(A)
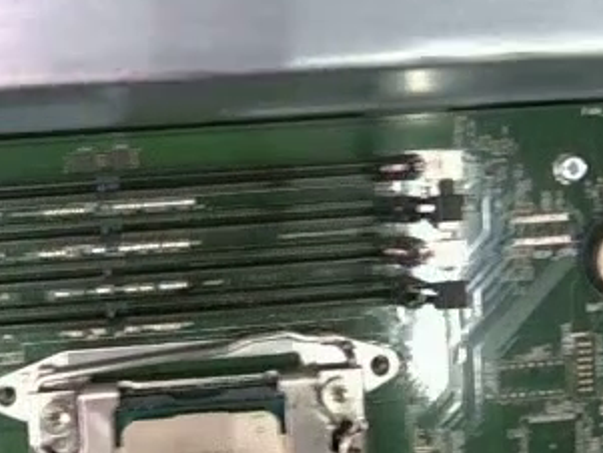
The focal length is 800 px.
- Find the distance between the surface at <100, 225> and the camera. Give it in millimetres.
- The camera is 191 mm from the surface at <100, 225>.
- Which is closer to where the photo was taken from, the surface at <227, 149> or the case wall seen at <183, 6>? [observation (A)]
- The case wall seen at <183, 6> is closer to the camera.
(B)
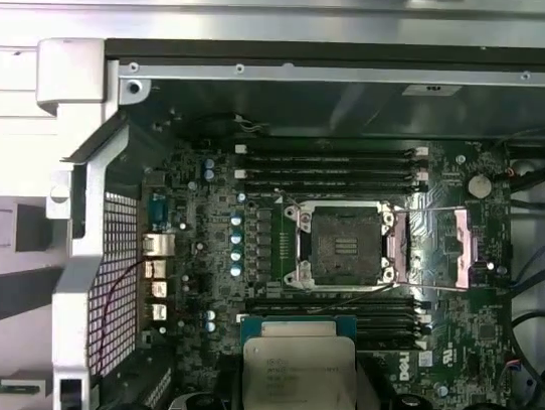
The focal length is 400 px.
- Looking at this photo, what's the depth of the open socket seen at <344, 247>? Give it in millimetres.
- Somewhere near 333 mm.
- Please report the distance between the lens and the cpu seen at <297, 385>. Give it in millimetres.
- Roughly 150 mm.
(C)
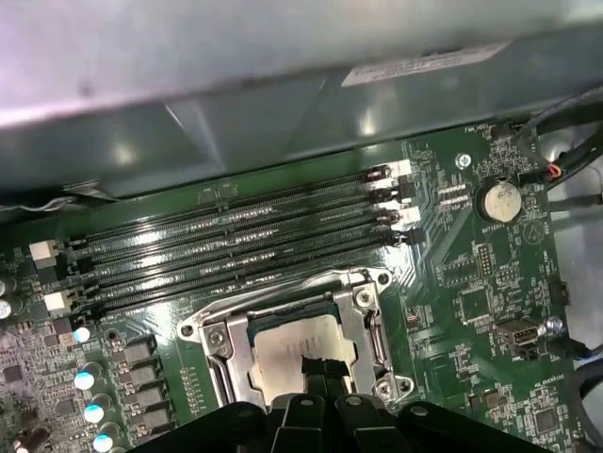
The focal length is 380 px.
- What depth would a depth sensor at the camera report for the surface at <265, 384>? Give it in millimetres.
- The camera is 170 mm from the surface at <265, 384>.
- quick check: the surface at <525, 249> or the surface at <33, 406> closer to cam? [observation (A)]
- the surface at <33, 406>
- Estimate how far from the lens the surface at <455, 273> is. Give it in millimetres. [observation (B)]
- That's 336 mm.
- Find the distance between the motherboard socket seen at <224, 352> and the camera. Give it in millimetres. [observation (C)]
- About 169 mm.
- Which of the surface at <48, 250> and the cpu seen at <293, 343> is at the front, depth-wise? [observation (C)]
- the surface at <48, 250>
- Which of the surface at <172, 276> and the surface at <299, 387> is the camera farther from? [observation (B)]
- The surface at <172, 276> is further away.
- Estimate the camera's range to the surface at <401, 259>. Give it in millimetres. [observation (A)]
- 204 mm from the camera.
